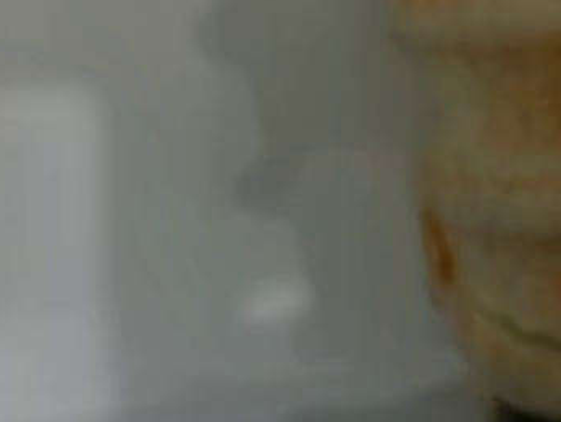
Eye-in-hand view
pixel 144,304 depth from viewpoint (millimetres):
123
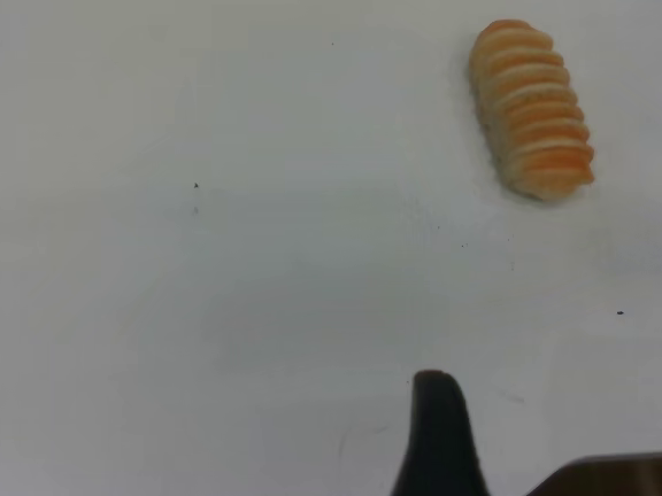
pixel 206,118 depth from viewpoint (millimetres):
527
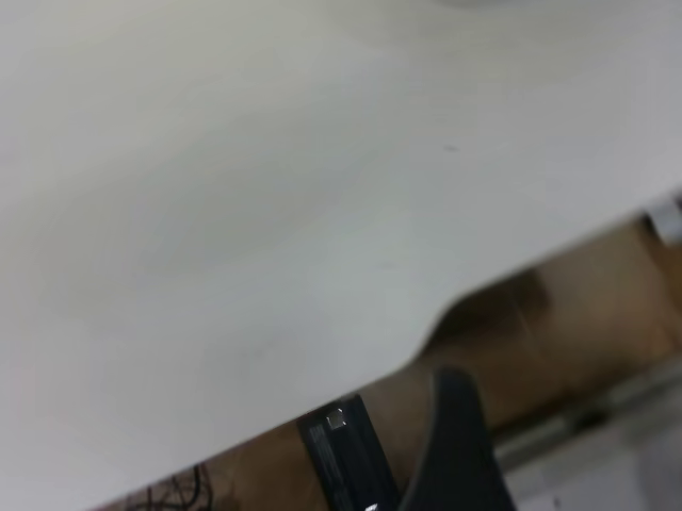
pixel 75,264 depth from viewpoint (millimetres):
400
